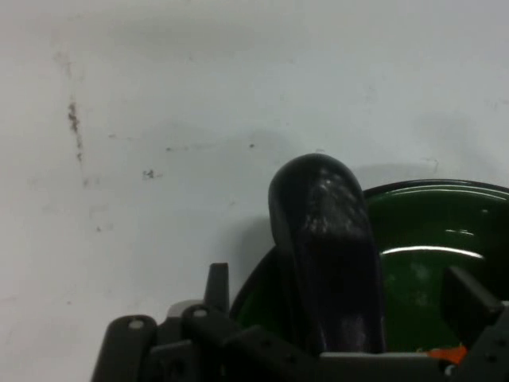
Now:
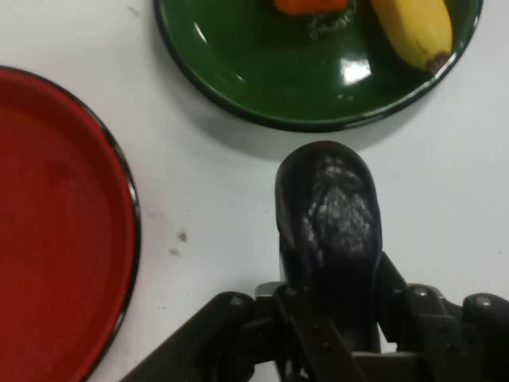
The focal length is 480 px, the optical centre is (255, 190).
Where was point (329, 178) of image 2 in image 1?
moved
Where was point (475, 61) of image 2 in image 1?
out of view
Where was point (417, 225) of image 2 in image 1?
out of view
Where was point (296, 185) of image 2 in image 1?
moved
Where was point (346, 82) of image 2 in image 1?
out of view
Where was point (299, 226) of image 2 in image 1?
moved
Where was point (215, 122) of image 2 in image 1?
out of view
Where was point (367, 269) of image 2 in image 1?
moved
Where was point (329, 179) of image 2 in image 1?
moved
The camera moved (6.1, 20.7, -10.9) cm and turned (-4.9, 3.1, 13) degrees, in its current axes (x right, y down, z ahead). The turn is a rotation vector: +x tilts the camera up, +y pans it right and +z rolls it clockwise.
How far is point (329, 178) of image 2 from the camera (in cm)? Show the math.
Same point in image 1: it moved, so can't triangulate
Estimated depth ≈ 16.0 cm
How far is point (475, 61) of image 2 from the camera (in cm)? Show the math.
Same point in image 1: out of view, so can't triangulate
Estimated depth ≈ 34.7 cm
